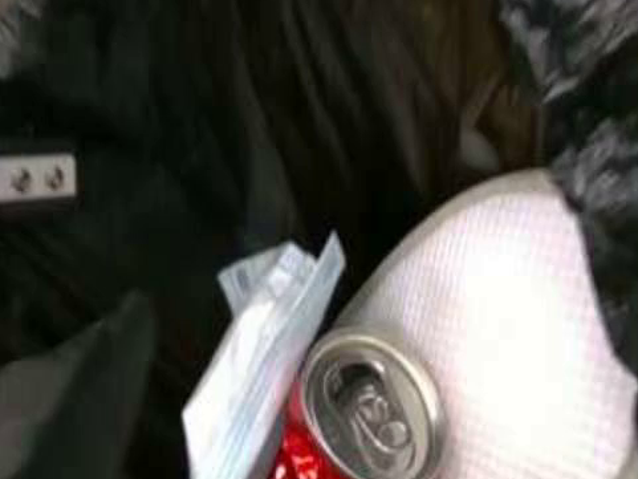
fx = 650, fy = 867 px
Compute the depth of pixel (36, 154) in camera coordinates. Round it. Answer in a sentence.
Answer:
From the viewpoint of this photo, pixel (36, 154) is 23 cm away.
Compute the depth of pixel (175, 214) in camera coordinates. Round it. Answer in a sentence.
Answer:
From the viewpoint of this photo, pixel (175, 214) is 27 cm away.
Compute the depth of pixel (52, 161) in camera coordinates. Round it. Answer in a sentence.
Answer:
From the viewpoint of this photo, pixel (52, 161) is 23 cm away.
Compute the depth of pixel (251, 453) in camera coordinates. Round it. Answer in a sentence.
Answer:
From the viewpoint of this photo, pixel (251, 453) is 24 cm away.
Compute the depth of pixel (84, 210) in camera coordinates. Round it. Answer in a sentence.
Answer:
From the viewpoint of this photo, pixel (84, 210) is 25 cm away.
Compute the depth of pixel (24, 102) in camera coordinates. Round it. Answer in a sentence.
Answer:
From the viewpoint of this photo, pixel (24, 102) is 22 cm away.
